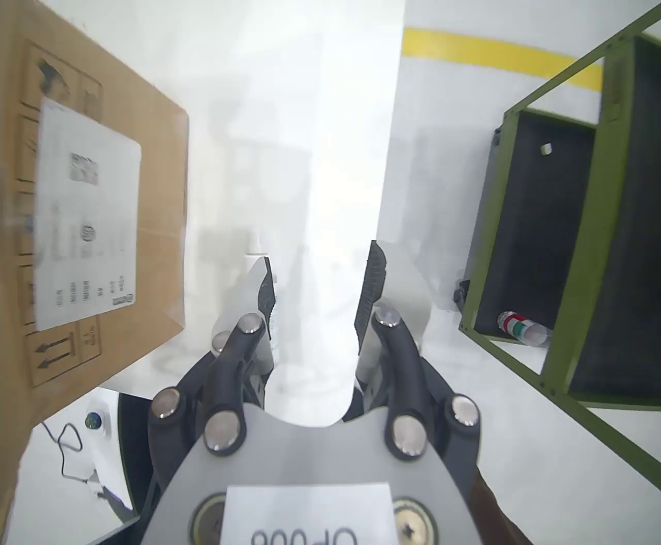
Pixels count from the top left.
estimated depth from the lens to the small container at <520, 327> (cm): 65.0
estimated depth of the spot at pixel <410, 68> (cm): 75.0
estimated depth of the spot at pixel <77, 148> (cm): 14.2
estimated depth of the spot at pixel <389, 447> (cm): 5.4
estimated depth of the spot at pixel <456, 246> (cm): 81.9
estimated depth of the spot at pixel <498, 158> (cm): 68.9
